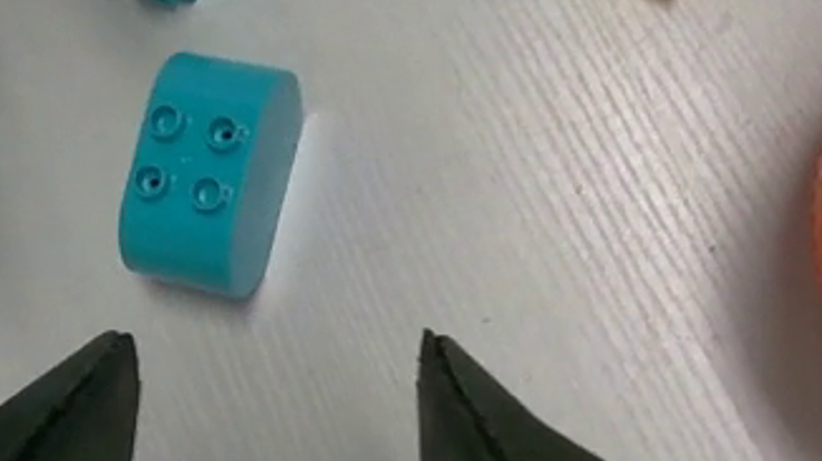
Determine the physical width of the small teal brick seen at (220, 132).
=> 44 mm.
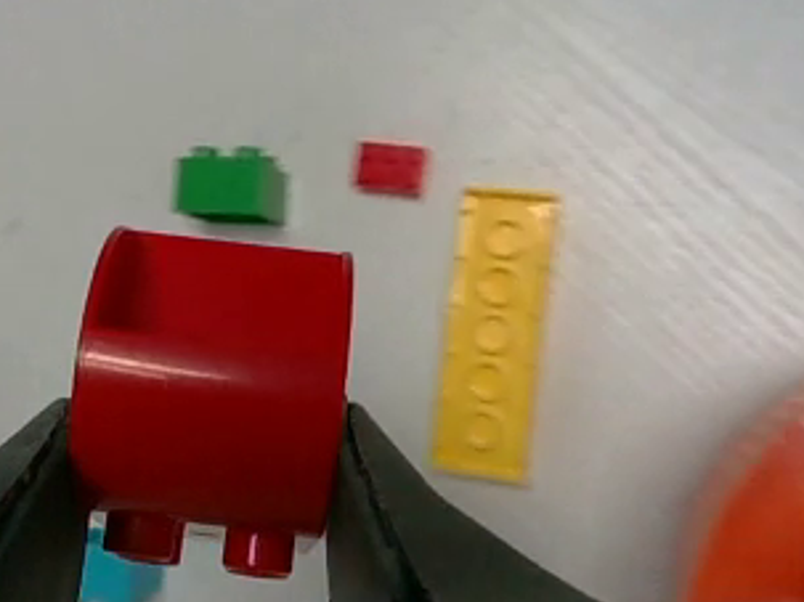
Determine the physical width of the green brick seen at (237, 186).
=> 23 mm.
